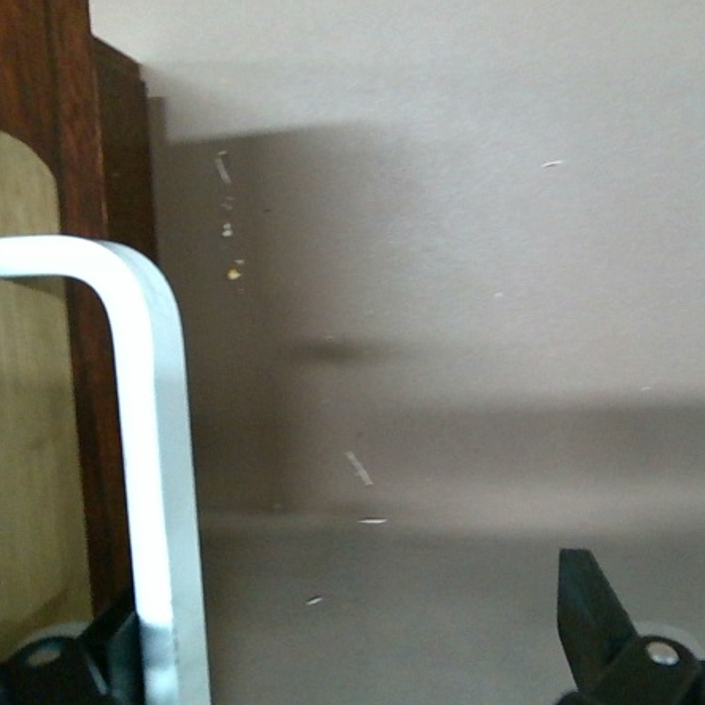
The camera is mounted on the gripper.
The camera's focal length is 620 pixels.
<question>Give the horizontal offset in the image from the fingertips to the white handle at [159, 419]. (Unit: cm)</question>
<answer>left 3.6 centimetres</answer>
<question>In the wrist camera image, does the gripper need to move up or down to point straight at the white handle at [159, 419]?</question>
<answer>up</answer>
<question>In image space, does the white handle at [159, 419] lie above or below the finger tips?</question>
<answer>above</answer>
